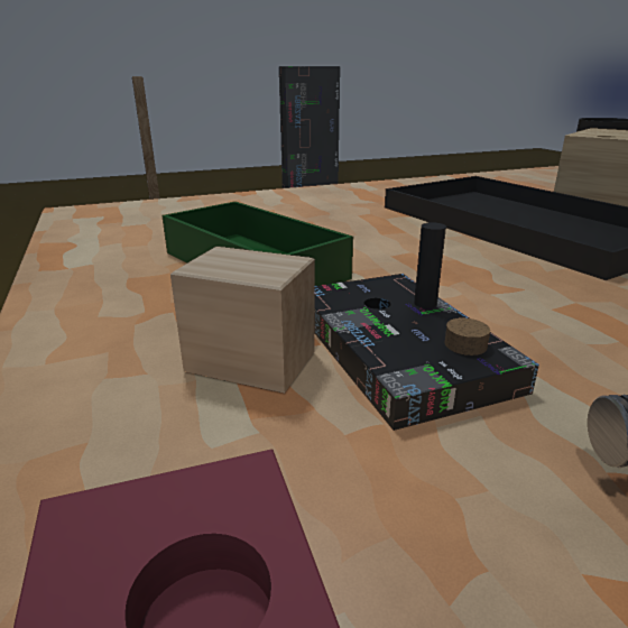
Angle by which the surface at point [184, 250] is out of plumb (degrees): 0
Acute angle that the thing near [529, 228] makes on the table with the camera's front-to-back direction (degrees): 31
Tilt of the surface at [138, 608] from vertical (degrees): 0
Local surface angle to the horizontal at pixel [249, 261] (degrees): 0
